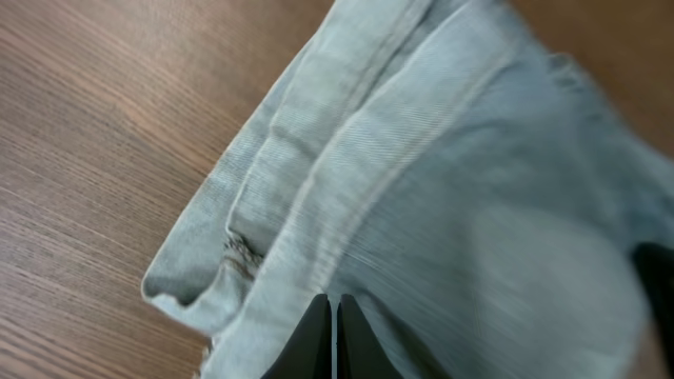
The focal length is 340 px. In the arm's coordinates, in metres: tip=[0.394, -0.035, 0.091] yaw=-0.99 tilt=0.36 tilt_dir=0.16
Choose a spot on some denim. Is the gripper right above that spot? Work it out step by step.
Denim: at (443, 187)
Where the gripper would land: (309, 227)
Gap right in the image ≈ 0.084 m
Gap up in the image ≈ 0.022 m
Image right, in the arm's axes = (cos(yaw), sin(yaw)) = (cos(-0.99), sin(-0.99)) = (0.549, -0.836)
Image up, in the arm's axes = (-sin(yaw), cos(yaw)) = (0.836, 0.549)
Move = gap right × image right + gap up × image up = 0.084 × (0.549, -0.836) + 0.022 × (0.836, 0.549) = (0.065, -0.058) m
Target = tip + move = (0.394, -0.035) + (0.065, -0.058) = (0.459, -0.093) m
Distance to move = √(0.065² + (-0.058)²) = 0.087 m
Lined up (within 0.02 m)? 0.087 ≥ 0.02, so no
